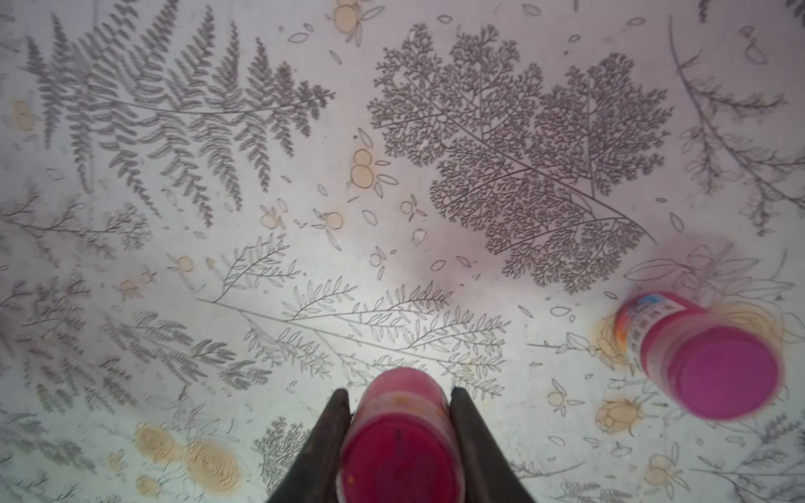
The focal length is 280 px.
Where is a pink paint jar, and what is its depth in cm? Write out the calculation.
Location: (401, 456)
Endpoints: (346, 435), (454, 435)
Size in pixels = 454 − 346 = 108 px
Actual size ≈ 2.6 cm
Distance = focal length × actual size ÷ size in pixels = 280 × 2.6 ÷ 108 = 6.7 cm
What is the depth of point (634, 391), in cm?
13.8
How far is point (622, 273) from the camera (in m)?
0.125
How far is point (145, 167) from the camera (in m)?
0.126
